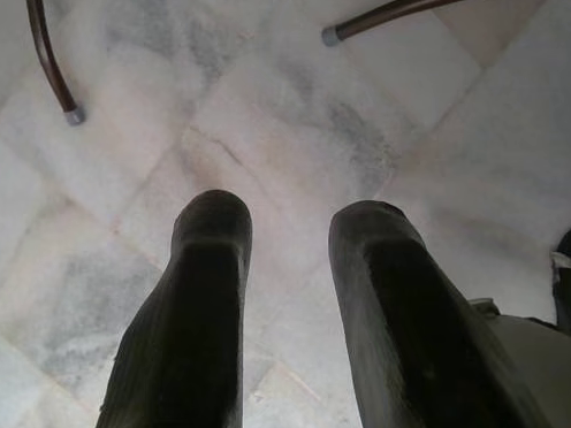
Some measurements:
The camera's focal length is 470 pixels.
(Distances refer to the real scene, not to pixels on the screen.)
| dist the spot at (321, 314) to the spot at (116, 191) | 35.2 cm |
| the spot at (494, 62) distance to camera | 63.2 cm |
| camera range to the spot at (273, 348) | 67.7 cm |
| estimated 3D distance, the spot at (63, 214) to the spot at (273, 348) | 37.7 cm |
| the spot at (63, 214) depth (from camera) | 70.8 cm |
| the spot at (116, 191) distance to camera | 69.7 cm |
